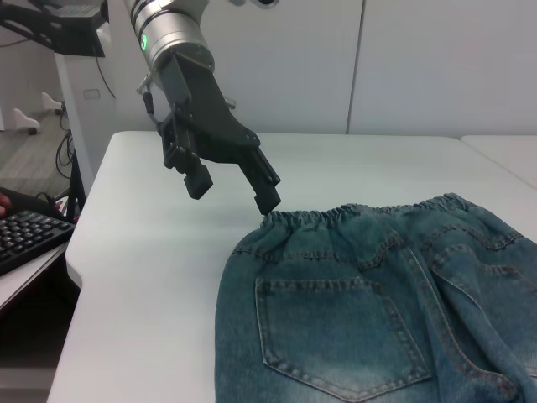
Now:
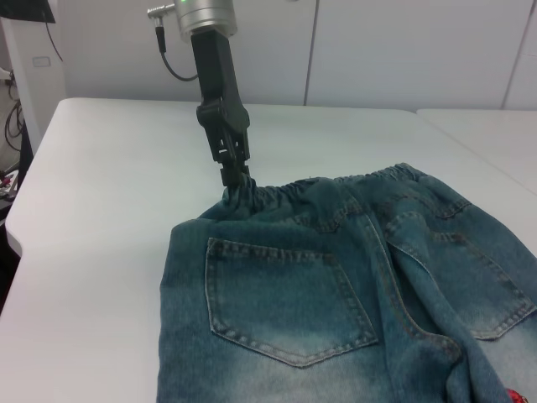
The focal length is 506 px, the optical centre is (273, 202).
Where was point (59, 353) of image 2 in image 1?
[120, 383]
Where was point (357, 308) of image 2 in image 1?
[408, 343]
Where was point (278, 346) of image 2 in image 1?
[331, 380]
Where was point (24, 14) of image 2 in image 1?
[76, 50]
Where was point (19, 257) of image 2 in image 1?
[79, 288]
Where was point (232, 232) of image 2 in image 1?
[281, 263]
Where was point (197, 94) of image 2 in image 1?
hidden
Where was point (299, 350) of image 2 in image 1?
[352, 385]
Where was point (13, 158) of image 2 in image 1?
[62, 185]
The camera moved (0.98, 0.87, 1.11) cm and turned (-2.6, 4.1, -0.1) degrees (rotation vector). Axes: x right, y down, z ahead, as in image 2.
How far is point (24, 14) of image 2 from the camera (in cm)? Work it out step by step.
In image 1: (76, 50)
Lens distortion: small
Corrected for the turn = (76, 50) rotated by (2.6, -4.1, 0.1) degrees = (30, 19)
Disparity in x = 30 − 24 = 6 px, too small to triangulate
Depth ≈ 135.6 cm
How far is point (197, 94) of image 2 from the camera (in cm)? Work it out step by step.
In image 1: hidden, so can't triangulate
Depth ≈ 85.2 cm
